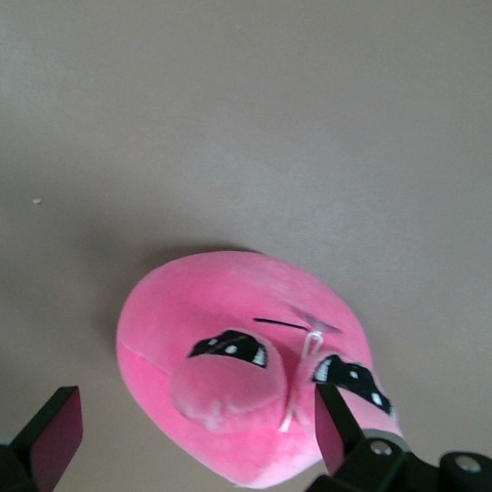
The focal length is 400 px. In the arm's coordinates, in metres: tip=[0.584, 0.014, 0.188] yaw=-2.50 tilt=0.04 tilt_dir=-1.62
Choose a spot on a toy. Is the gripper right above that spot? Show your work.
Toy: pixel (230, 335)
Where the gripper would land: (199, 387)
Offset right in the picture: about 0.016 m
Offset up in the picture: about 0.011 m
Picture right, in the arm's axes = (cos(yaw), sin(yaw)) = (cos(-2.50), sin(-2.50)) = (-0.801, -0.598)
Picture up, in the arm's axes = (-sin(yaw), cos(yaw)) = (0.598, -0.801)
Move = offset right * picture right + offset up * picture up = 0.016 * (-0.801, -0.598) + 0.011 * (0.598, -0.801) = (-0.006, -0.018) m
New position = tip + move = (0.584, 0.014) + (-0.006, -0.018) = (0.578, -0.004) m
Distance to move = sqrt((-0.006)^2 + (-0.018)^2) = 0.019 m
Lined up (within 0.02 m)? 0.019 < 0.02, so yes
